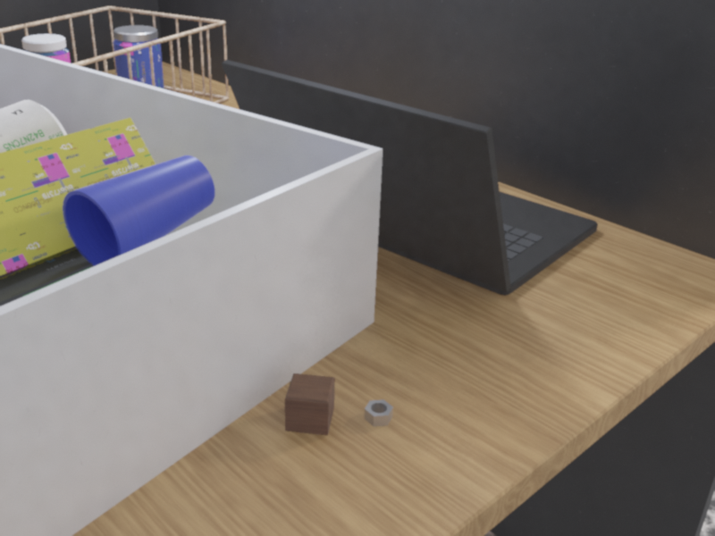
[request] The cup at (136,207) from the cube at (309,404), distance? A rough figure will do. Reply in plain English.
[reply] 19 centimeters or so.
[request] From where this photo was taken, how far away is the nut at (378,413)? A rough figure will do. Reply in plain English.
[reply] Looks like 59 centimeters.
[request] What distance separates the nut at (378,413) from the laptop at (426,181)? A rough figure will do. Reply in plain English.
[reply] About 24 centimeters apart.
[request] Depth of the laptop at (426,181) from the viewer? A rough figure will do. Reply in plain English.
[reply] Its depth is about 73 centimeters.
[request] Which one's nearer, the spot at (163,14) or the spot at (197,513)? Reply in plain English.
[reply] Closer: the spot at (197,513)
